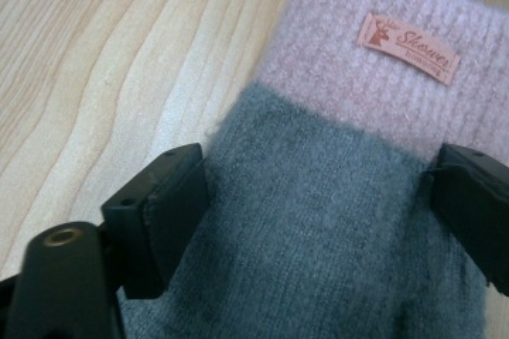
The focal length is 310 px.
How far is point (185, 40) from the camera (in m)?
0.128
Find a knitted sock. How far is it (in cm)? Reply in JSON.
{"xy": [323, 257], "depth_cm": 8.2}
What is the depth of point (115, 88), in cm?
11.9
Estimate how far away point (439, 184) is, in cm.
8.5
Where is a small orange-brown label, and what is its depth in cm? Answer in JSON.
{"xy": [388, 36], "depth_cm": 8.7}
